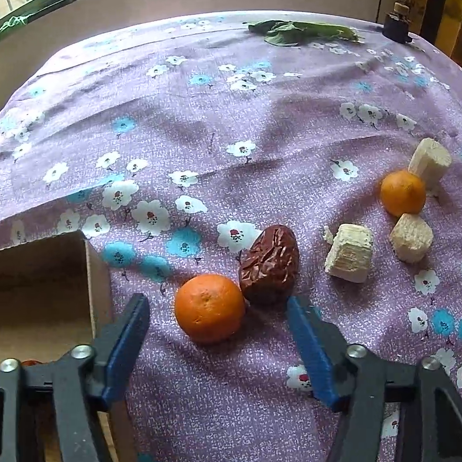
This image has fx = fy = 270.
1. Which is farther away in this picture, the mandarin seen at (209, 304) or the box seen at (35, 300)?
Probably the box.
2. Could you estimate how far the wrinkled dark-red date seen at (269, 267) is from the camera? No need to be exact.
Maybe 12 centimetres.
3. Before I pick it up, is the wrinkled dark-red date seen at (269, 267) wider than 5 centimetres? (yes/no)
no
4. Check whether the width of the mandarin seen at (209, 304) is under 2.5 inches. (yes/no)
yes
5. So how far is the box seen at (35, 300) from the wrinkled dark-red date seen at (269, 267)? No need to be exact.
Estimated: 15 centimetres.
